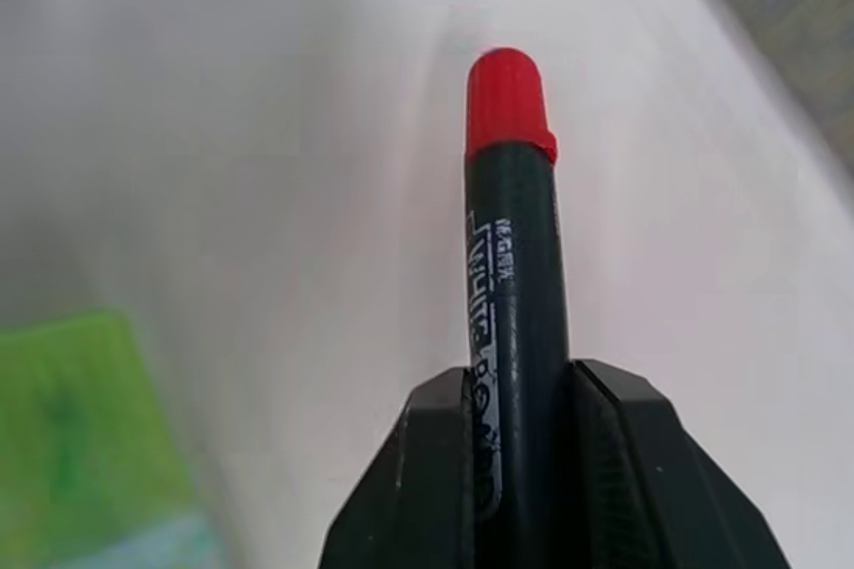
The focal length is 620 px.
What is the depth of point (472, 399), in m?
0.092
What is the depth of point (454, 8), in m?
0.161
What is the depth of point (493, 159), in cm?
10.7
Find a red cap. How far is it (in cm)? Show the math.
Location: (507, 111)
Edges: (467, 103), (543, 106)
Apparent size = √((543 - 467)² + (106 - 103)²) = 76 px
True size ≈ 1.4 cm
Distance = focal length · true size / apparent size = 620 · 1.4 / 76 = 11.4 cm
